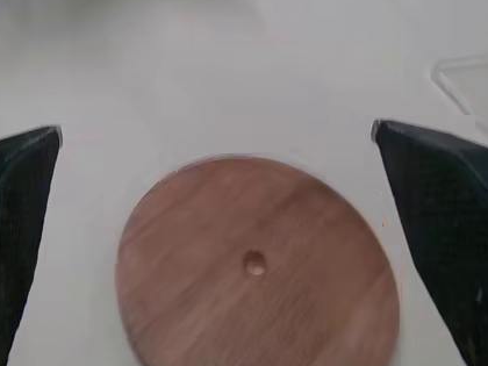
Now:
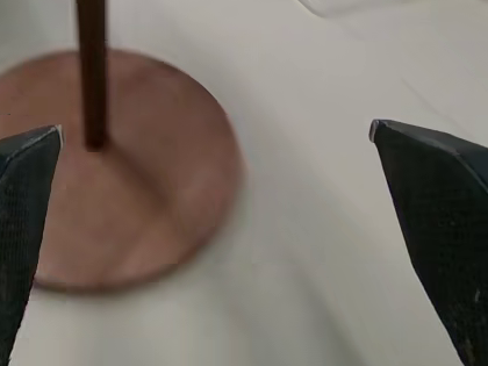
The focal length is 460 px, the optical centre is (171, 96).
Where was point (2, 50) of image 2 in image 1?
[167, 147]
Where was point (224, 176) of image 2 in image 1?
[381, 323]
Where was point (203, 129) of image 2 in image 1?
[359, 263]
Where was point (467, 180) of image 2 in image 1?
on the gripper
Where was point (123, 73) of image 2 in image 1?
[282, 189]
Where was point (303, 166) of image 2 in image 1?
hidden
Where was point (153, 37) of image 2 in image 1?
[307, 145]
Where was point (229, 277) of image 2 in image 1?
out of view
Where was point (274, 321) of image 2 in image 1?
out of view
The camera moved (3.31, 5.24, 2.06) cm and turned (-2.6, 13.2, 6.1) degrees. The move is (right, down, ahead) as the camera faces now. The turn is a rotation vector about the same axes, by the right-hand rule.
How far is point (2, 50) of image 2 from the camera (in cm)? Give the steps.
Match in image 1: (167, 147)
Lens distortion: small
With the camera's turn undone = (167, 147) rotated by (2.6, -13.2, -6.1) degrees = (64, 133)
Shift in y = 133 - 50 = 83 px
Pixels from centre = 133 - 96 = 37 px
Depth = (focal length × move down - pixels from centre × move ahead) / shift = (460 × 5.24 - 37 × 2.06) / 83 = (2410.4 - 76.22) / 83 = 2334.18 / 83 = 28.1 cm
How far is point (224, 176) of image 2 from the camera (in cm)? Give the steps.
Match in image 1: (381, 323)
Lens distortion: small
With the camera's turn undone = (381, 323) rotated by (2.6, -13.2, -6.1) degrees = (280, 266)
Shift in y = 266 - 176 = 90 px
Pixels from centre = 266 - 96 = 170 px
Depth = (focal length × move down - pixels from centre × move ahead) / shift = (460 × 5.24 - 170 × 2.06) / 90 = (2410.4 - 350.2) / 90 = 2060.2 / 90 = 22.9 cm
